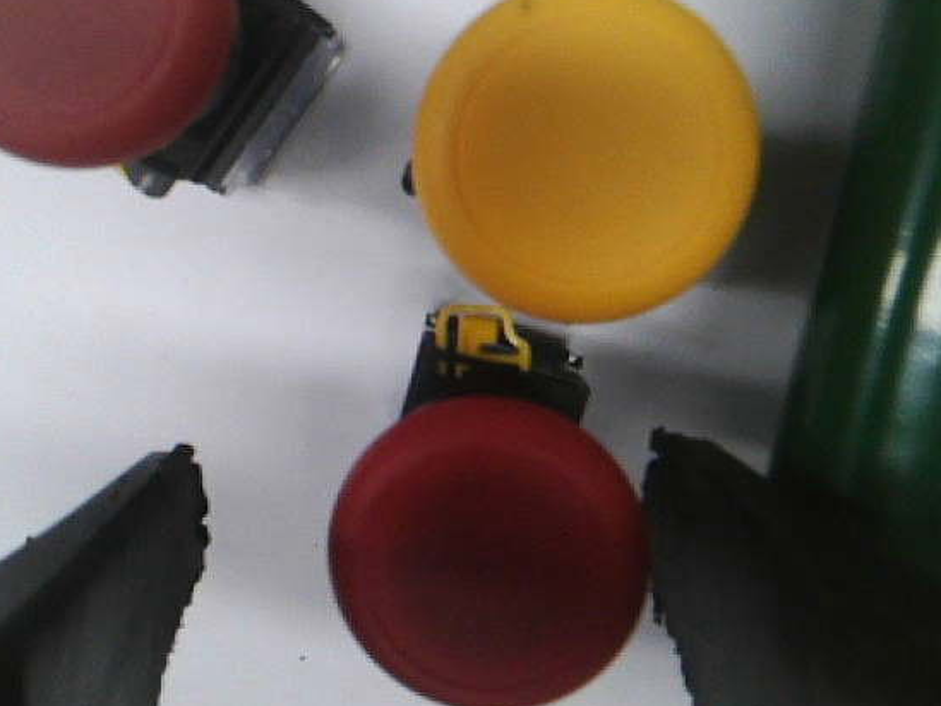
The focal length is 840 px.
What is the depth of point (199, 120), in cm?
13.0
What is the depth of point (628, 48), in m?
0.091
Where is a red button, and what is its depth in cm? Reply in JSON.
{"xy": [76, 47], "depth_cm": 9.4}
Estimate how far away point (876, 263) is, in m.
0.102
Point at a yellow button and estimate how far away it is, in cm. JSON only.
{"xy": [587, 141], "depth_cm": 9.2}
